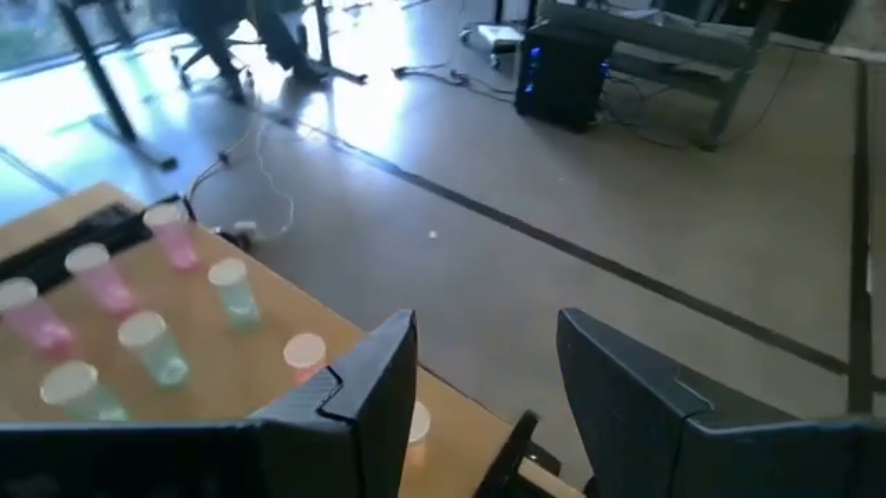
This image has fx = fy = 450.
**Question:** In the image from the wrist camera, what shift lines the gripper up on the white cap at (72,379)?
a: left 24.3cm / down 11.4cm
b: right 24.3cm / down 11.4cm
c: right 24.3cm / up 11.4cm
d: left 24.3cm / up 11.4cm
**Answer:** a

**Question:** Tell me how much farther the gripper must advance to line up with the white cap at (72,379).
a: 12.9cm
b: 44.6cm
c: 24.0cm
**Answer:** a

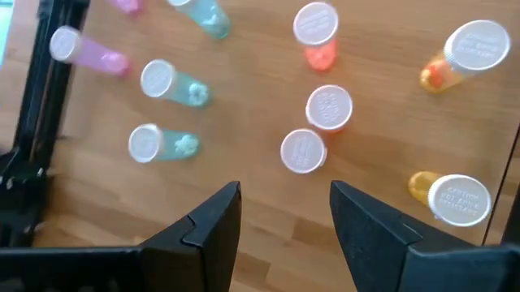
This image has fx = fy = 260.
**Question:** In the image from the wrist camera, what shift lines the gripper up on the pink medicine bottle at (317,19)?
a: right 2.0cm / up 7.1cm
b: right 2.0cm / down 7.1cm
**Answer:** a

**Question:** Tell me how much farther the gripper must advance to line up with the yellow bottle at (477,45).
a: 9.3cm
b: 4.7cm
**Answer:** b

